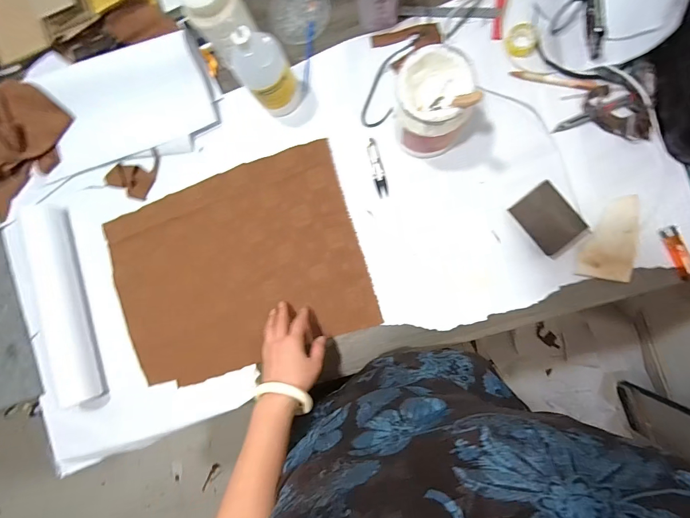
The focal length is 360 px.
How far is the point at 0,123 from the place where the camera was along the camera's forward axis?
0.673 metres

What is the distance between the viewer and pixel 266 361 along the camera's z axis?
0.569 m

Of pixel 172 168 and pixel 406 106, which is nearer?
pixel 406 106

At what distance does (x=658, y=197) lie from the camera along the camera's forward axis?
0.597 meters

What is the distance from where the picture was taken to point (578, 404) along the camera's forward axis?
1.284m

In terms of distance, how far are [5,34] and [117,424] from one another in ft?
2.568

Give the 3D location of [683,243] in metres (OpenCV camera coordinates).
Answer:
(0.549, -0.026, 0.582)

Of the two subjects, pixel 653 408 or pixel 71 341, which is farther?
pixel 653 408

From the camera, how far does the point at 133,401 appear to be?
2.350ft

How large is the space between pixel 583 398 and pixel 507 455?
140.9cm

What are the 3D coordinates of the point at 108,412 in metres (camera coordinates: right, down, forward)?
(-0.466, 0.303, 0.707)

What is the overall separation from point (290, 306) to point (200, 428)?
1223mm

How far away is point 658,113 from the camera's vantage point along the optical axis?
602 mm

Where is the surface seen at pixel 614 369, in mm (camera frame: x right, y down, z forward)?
(986, 403, 1313)

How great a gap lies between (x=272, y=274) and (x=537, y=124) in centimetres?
53.1

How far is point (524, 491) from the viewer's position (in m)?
0.191

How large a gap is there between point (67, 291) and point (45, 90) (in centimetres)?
38.0

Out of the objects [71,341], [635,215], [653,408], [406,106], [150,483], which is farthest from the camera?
[150,483]

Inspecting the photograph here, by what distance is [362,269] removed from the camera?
2.105 feet

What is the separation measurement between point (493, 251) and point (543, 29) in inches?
14.94

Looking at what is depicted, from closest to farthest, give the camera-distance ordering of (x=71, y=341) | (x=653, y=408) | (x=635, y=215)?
(x=635, y=215) → (x=71, y=341) → (x=653, y=408)

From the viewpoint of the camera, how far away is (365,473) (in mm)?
251
